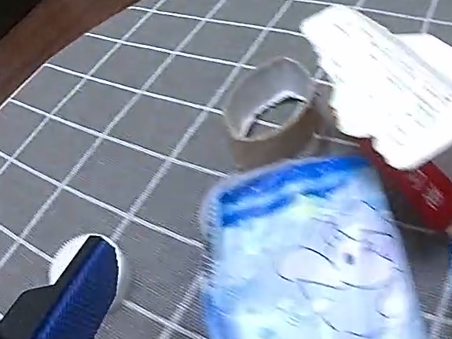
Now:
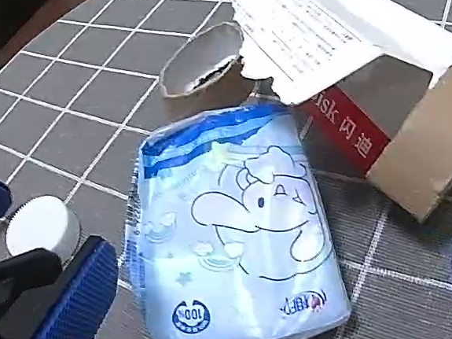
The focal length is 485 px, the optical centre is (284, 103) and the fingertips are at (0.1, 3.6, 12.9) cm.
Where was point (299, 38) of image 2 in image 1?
[397, 96]
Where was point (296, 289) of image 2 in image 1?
out of view
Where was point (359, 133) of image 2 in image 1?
[429, 184]
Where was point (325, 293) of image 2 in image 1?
out of view
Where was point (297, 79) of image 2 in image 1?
[403, 142]
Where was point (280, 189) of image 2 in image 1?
[368, 246]
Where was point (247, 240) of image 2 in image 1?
[334, 296]
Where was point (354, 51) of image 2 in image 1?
out of view
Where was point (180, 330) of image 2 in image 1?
out of view
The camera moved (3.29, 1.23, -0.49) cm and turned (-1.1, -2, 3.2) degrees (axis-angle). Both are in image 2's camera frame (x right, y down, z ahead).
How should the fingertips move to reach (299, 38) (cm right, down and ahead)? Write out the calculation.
Same point in image 1: (397, 96)
Lens distortion: small
Corrected for the turn = (397, 96) rotated by (1.1, 2, -3.2) degrees = (414, 80)
Shift in x = 414 − 299 = 115 px
Pixels from centre = 414 − 284 = 130 px
Depth = (focal length × move right − pixels from centre × move ahead) / shift = (485 × 3.29 − 130 × (-0.49)) / 115 = (1595.65 − (-63.7)) / 115 = 1659.35 / 115 = 14.4 cm
Right of the camera = (x − centre x) × depth / focal length = (299 − 284) × 14.4 / 485 = 0.4 cm
Down from the camera = (y − centre y) × depth / focal length = (38 − 103) × 14.4 / 485 = -1.9 cm
From the fingertips = (right, down, depth) − fingertips = (0.4, -1.9, 14.4) − (0.1, 3.6, 12.9) = (0.3, -5.5, 1.5) cm
Between the fingers? no
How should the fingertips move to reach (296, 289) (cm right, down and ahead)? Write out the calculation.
Same point in image 1: out of view, so can't triangulate
Estimated depth ≈ 12.7 cm
Right of the camera ≈ 0.3 cm
Down from the camera ≈ 5.2 cm
From the fingertips = (right, down, depth) − fingertips = (0.3, 5.2, 12.7) − (0.1, 3.6, 12.9) = (0.2, 1.6, -0.2) cm
Between the fingers? maybe
